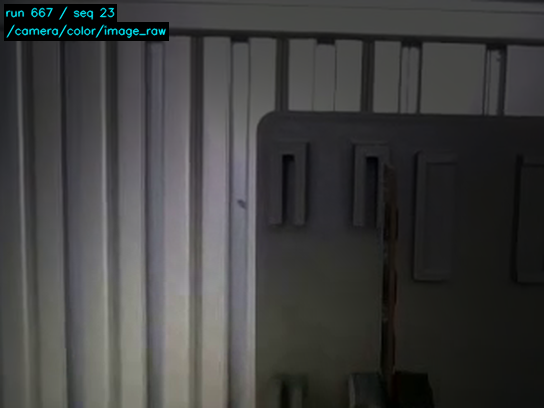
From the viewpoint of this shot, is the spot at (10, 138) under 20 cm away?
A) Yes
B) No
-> B
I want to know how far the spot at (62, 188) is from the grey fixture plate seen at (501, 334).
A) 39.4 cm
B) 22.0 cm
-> B
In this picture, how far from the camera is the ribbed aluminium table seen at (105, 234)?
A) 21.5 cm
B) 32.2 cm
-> B
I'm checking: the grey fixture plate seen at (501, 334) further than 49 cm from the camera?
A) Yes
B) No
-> B
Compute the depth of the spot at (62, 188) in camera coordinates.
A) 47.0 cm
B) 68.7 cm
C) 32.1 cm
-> C
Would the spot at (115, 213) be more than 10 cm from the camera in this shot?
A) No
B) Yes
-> B
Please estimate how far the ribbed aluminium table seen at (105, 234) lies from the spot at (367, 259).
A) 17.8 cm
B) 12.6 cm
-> B
